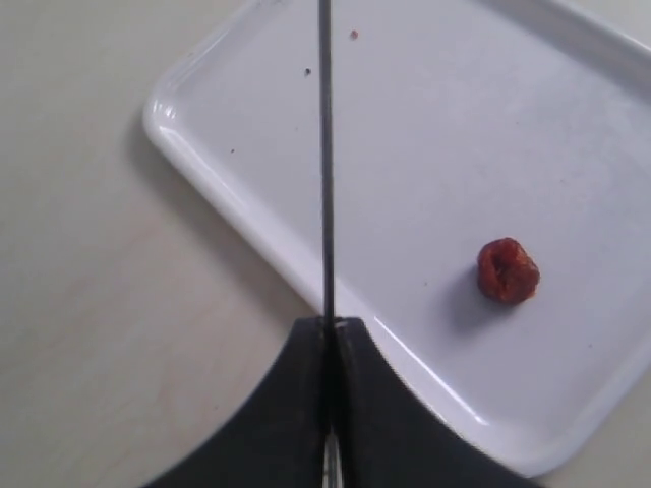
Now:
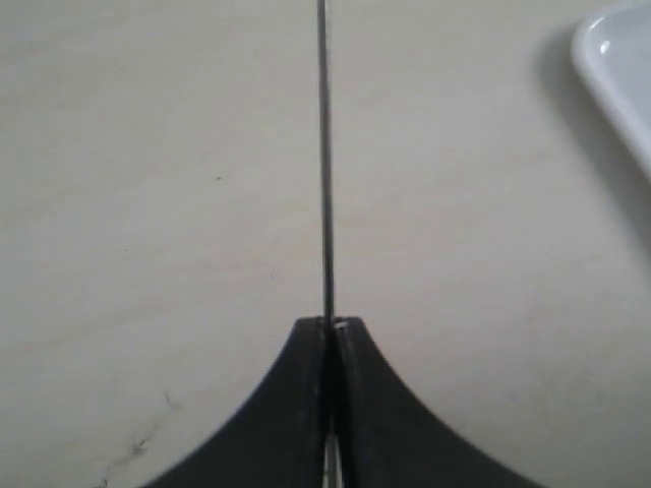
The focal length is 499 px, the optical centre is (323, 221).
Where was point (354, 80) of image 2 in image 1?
out of view
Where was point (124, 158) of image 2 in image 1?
out of view
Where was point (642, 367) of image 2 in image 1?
hidden
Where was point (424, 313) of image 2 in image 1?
[68, 436]
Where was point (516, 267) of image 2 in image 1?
[141, 352]
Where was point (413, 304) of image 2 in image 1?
[57, 431]
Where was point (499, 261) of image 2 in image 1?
[126, 353]
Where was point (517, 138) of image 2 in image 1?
[122, 226]
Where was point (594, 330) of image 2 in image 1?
[214, 383]
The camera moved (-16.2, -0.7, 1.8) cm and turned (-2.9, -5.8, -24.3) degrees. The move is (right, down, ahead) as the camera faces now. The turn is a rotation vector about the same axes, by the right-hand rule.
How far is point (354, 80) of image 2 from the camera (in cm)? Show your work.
In image 1: out of view, so can't triangulate
Depth ≈ 27.2 cm
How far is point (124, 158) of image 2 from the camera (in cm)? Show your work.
In image 1: out of view, so can't triangulate
Depth ≈ 27.1 cm
